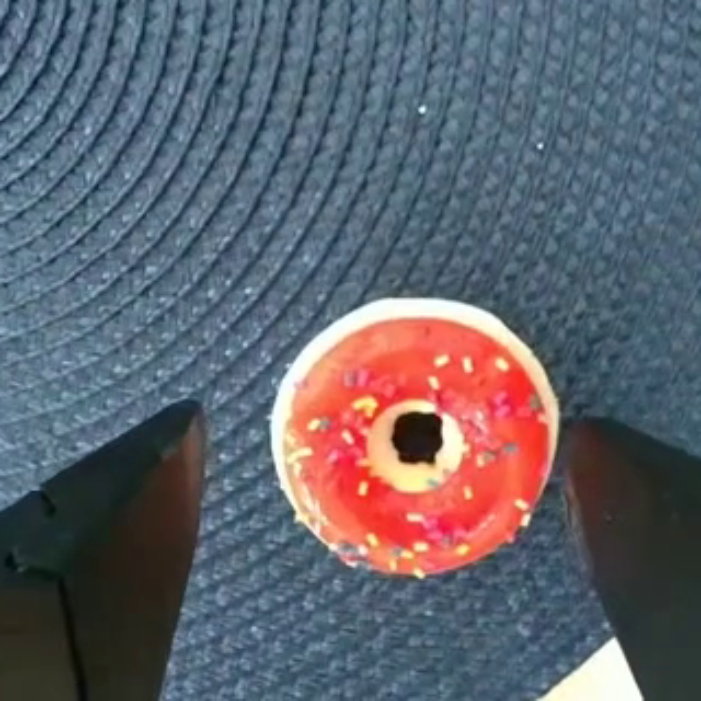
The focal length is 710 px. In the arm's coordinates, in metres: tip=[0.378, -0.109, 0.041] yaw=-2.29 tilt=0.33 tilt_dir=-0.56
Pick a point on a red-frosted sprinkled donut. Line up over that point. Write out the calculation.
Red-frosted sprinkled donut: pixel (415, 415)
Spot straight below the gripper: (388, 424)
Offset right in the image ≈ 0.005 m
Offset up in the image ≈ 0.000 m
Image right, in the arm's axes = (cos(yaw), sin(yaw)) = (cos(-2.29), sin(-2.29)) = (-0.659, -0.752)
Image up, in the arm's axes = (-sin(yaw), cos(yaw)) = (0.752, -0.659)
Move = offset right * image right + offset up * image up = 0.005 * (-0.659, -0.752) + 0.000 * (0.752, -0.659) = (-0.003, -0.004) m
New position = tip + move = (0.378, -0.109) + (-0.003, -0.004) = (0.375, -0.113) m
Distance to move = sqrt((-0.003)^2 + (-0.004)^2) = 0.005 m
Lined up to begin with (within 0.02 m)? 0.005 < 0.02, so yes
